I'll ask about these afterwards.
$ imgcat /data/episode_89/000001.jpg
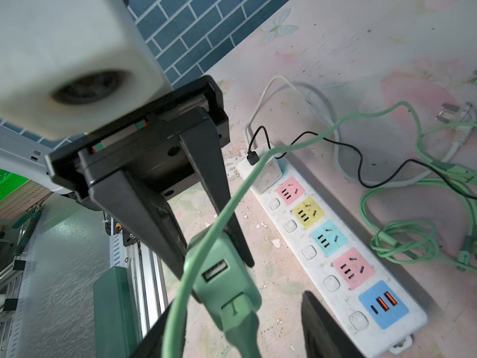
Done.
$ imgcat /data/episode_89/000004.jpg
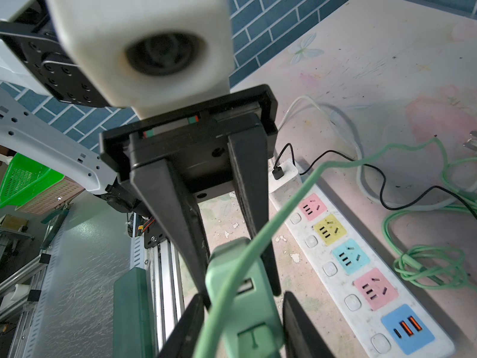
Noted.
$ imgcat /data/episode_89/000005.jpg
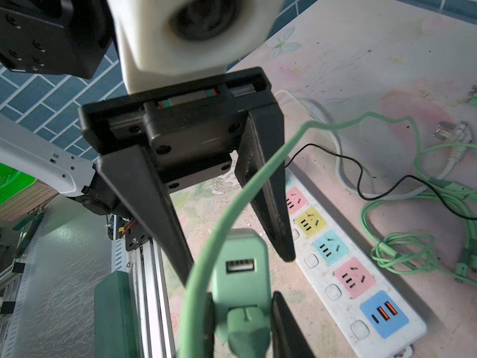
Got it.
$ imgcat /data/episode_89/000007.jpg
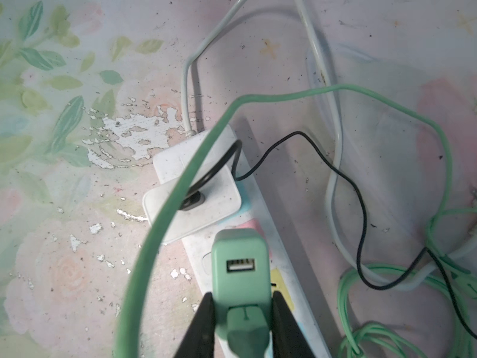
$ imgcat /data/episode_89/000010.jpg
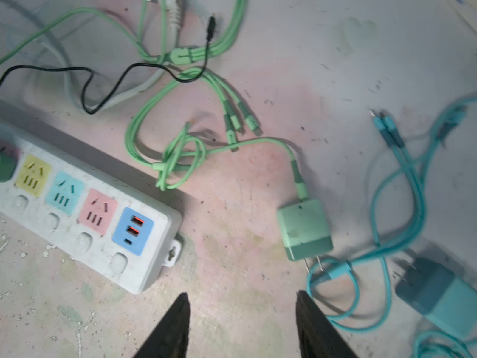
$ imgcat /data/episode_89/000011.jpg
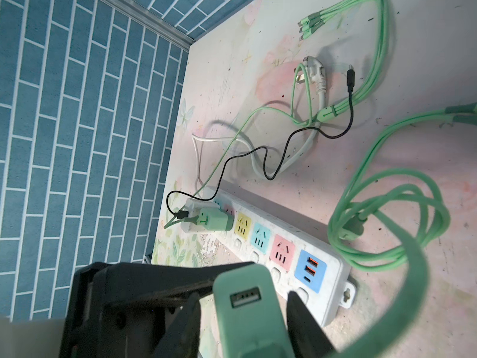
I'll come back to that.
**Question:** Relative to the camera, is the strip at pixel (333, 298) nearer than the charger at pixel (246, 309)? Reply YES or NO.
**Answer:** NO

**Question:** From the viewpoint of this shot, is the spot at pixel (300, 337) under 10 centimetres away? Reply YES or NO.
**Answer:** YES

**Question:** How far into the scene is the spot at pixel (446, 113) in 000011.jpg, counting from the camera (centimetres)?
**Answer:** About 18.3 centimetres

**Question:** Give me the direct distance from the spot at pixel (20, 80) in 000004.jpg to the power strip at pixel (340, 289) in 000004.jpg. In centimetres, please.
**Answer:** About 38.5 centimetres

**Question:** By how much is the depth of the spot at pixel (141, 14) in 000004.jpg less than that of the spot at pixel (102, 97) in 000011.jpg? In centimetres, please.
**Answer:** 56.5 centimetres

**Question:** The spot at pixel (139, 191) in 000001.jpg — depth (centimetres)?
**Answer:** About 10.4 centimetres

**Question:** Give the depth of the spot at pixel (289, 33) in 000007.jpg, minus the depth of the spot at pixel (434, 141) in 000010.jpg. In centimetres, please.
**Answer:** 3.9 centimetres

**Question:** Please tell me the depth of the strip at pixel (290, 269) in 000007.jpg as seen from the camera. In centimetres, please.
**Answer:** About 16.5 centimetres

